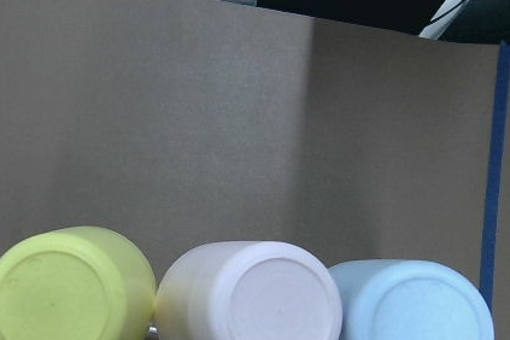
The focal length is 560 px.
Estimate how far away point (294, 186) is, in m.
0.403
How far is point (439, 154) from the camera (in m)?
0.414
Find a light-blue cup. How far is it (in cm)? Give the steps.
Pixel: (418, 332)
Edge pixels: (341, 332), (493, 332)
Size in the image = 493 − 341 = 152 px
Real size ≈ 6.0 cm
Depth = focal length × real size / size in the image = 560 × 6.0 / 152 = 22.1 cm
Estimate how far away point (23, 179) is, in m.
0.393
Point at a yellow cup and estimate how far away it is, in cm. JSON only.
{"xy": [70, 293], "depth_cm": 21.9}
